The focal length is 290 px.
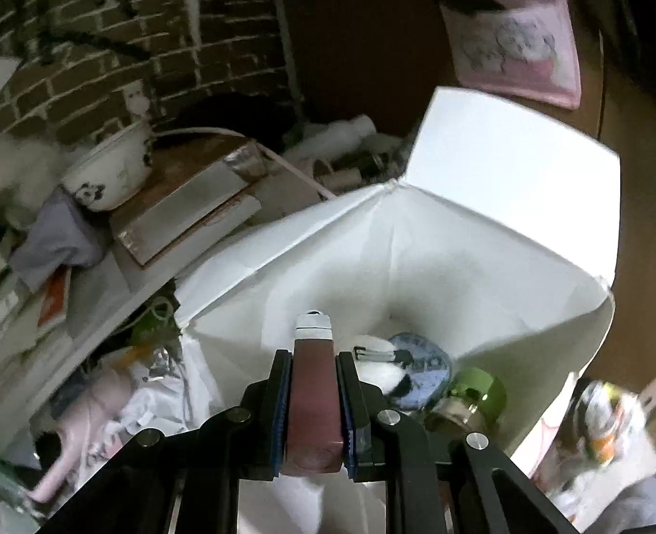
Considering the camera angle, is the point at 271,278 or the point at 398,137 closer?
the point at 271,278

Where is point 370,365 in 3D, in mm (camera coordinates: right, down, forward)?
(29, 66, 191)

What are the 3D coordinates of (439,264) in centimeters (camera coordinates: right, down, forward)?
(7.7, -0.2, 19.4)

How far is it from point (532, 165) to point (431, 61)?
352 mm

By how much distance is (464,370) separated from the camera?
0.617 ft

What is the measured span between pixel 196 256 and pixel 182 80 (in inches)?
17.36

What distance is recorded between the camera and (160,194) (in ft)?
0.756

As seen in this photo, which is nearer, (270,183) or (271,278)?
(271,278)

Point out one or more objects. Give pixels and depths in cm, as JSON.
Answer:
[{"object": "box", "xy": [429, 255], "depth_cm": 19.5}, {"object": "blue disc", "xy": [420, 365], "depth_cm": 22.0}, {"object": "green bottle", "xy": [475, 391], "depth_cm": 16.8}, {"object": "maroon tube", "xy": [314, 390], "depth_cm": 9.4}]

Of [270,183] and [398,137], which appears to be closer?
[270,183]

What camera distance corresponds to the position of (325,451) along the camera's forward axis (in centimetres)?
7.3

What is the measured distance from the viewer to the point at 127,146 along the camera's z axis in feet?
0.686

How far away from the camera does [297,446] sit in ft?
0.232

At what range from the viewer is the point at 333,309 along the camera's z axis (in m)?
0.193

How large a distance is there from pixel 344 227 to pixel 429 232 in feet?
0.194

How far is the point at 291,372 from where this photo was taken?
105 millimetres

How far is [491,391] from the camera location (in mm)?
167

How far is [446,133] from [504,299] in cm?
10.9
